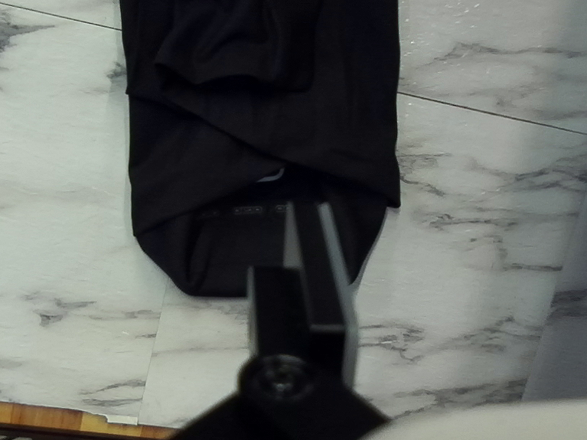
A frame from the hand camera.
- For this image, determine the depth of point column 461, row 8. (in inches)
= 23.0
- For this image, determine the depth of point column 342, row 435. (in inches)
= 3.8
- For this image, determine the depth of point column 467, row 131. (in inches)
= 24.0
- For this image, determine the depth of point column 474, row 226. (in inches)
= 24.8
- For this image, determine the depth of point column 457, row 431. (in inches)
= 3.1
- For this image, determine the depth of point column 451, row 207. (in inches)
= 24.4
